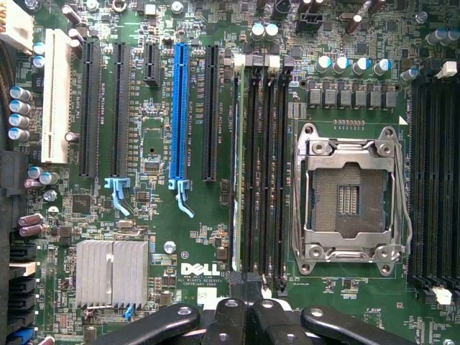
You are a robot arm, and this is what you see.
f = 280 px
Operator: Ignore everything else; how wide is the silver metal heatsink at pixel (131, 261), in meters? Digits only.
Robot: 0.022
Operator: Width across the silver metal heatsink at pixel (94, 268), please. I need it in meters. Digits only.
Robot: 0.022
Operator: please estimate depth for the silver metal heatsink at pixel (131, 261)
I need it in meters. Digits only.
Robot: 0.182
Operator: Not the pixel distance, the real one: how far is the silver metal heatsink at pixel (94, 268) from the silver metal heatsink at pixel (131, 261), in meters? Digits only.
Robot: 0.025
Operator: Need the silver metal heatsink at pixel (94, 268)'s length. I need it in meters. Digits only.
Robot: 0.043
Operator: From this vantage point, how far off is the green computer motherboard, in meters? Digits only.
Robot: 0.193
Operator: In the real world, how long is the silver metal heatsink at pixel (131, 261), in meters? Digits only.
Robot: 0.041
